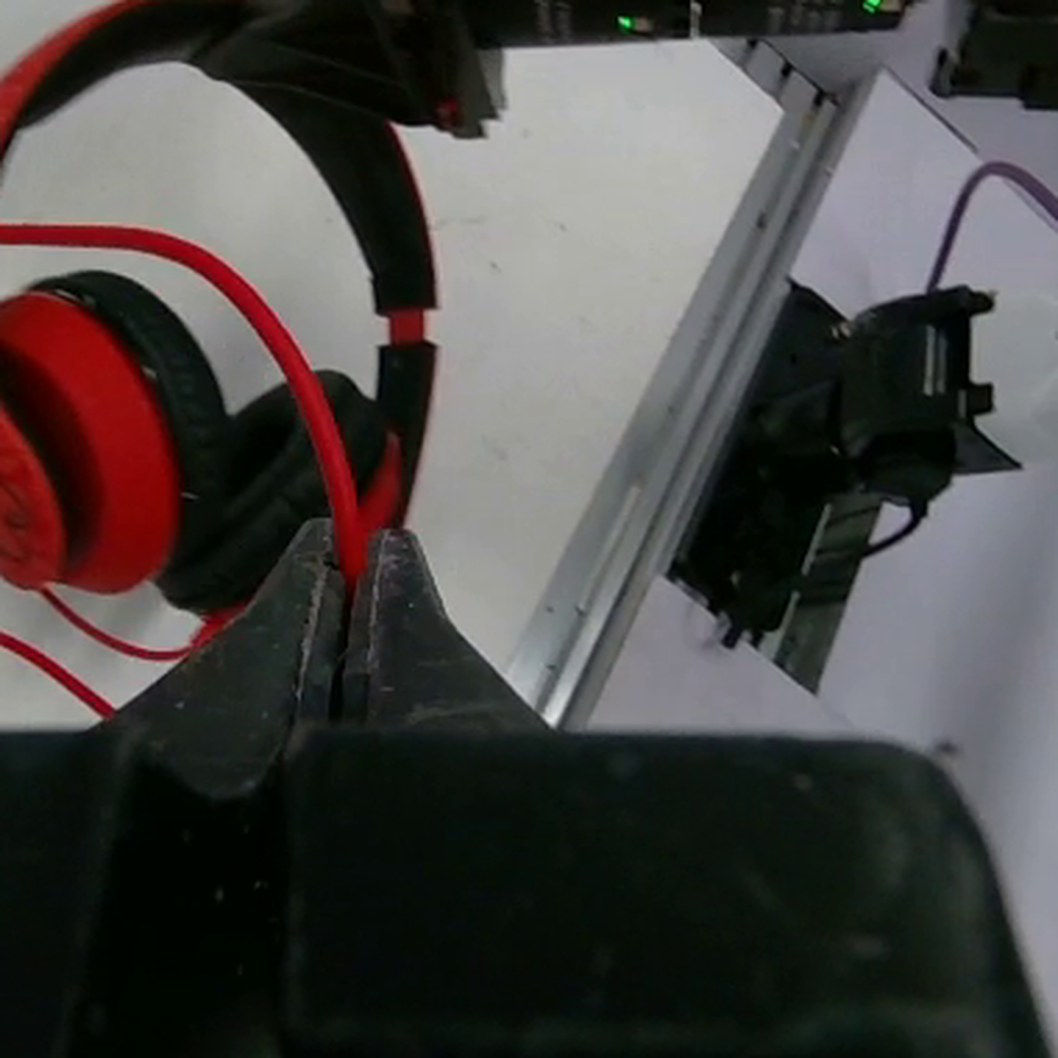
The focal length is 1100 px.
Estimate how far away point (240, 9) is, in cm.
32.6
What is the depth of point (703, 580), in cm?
56.3
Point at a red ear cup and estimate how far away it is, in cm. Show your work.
Position in the image: (79, 396)
Opposite edges: (41, 294), (144, 579)
Size in the image = sqrt((144 - 41)**2 + (579 - 294)**2) = 303 px
Real size ~ 8.1 cm
Depth = focal length * real size / size in the image = 1100 * 8.1 / 303 = 29.4 cm
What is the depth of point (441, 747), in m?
0.035
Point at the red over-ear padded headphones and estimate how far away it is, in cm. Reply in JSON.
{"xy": [98, 471], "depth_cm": 27.6}
